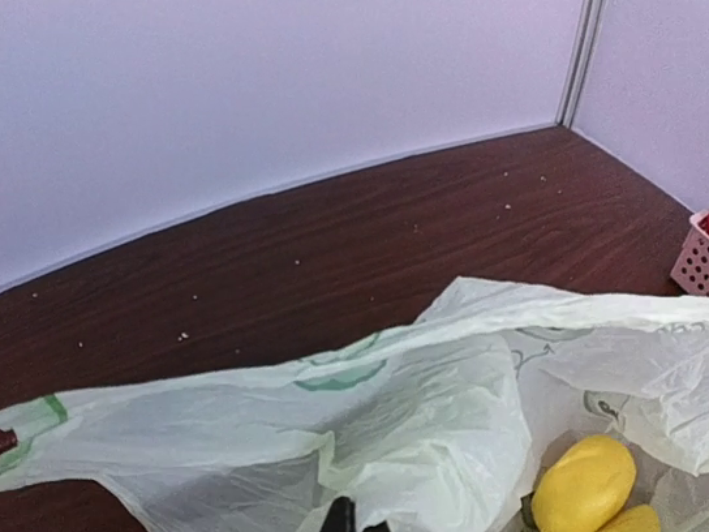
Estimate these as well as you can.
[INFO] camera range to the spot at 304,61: 489 mm
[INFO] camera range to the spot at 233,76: 456 mm
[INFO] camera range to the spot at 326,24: 470 mm
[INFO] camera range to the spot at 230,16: 412 mm
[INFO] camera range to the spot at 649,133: 653 mm
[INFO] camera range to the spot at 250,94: 481 mm
